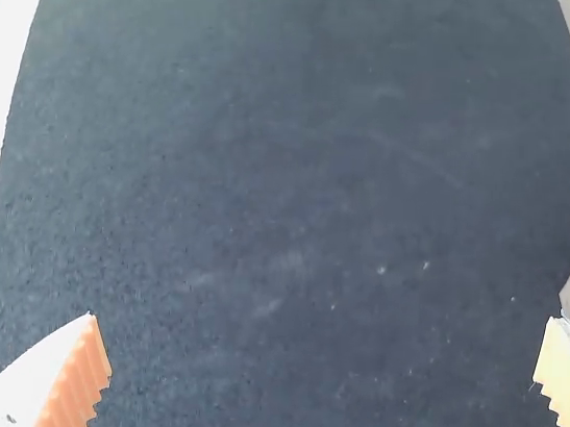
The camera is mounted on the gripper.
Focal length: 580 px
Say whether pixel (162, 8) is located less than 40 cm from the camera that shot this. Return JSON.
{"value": false}
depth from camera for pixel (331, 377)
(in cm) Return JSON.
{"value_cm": 31}
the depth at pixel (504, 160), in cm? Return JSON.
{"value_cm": 36}
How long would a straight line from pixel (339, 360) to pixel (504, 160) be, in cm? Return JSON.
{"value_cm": 17}
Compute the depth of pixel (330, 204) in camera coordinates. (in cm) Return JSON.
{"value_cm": 36}
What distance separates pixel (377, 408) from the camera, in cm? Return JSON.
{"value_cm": 29}
